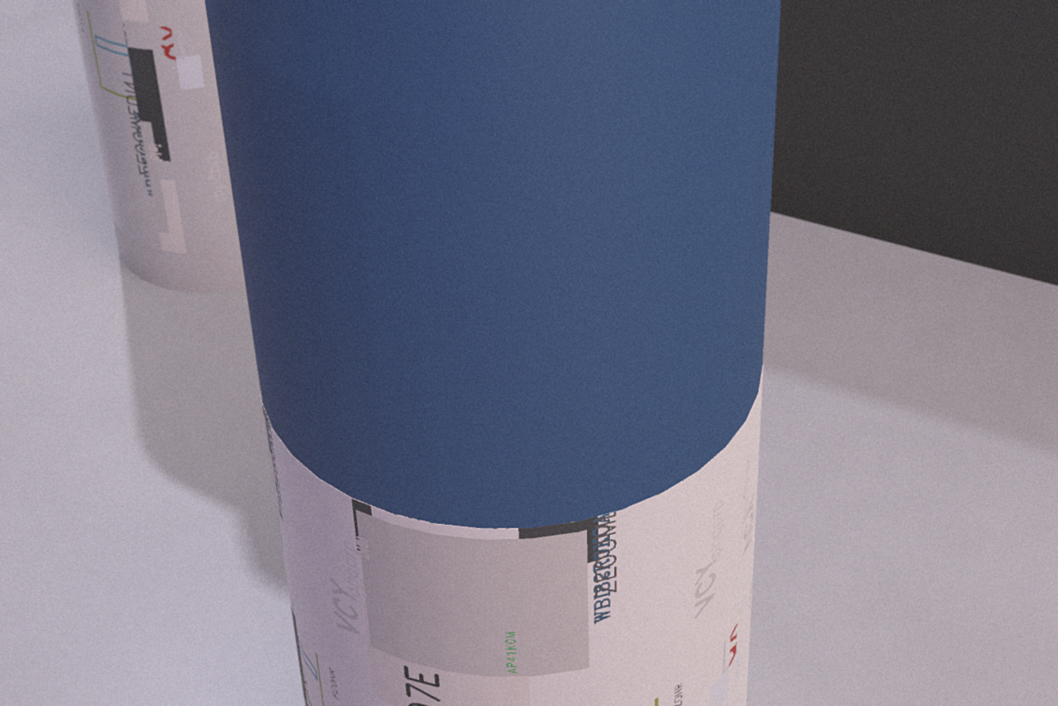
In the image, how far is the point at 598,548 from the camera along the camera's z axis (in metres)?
0.339

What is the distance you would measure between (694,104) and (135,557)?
0.987 feet

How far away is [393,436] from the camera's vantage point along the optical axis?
326 mm

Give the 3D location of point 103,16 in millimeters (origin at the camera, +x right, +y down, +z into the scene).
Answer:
(-120, -95, 591)

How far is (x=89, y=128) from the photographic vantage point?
72.2cm

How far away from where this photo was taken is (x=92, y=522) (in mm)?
565

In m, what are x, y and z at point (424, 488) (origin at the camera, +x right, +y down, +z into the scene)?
(-0.016, 0.021, 0.331)

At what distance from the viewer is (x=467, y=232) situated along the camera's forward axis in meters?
0.298

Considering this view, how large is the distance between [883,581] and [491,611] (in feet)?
0.714

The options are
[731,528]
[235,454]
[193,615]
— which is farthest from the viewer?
[235,454]

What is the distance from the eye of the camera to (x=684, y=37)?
29.2 centimetres

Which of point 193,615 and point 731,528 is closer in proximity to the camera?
point 731,528

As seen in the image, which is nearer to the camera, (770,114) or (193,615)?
(770,114)

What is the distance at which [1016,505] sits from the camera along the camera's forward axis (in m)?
0.560

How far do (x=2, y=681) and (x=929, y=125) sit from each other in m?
0.309

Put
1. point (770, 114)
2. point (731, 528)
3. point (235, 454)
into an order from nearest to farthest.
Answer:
point (770, 114)
point (731, 528)
point (235, 454)

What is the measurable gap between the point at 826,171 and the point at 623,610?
1.068 feet

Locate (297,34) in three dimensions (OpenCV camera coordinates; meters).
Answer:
(-0.032, -0.044, 0.292)

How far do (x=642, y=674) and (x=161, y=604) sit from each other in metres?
0.212

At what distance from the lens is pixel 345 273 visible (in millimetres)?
310

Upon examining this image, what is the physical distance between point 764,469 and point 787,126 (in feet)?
0.417

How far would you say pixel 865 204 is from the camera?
2.135 ft

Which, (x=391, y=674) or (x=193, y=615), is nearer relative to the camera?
(x=391, y=674)
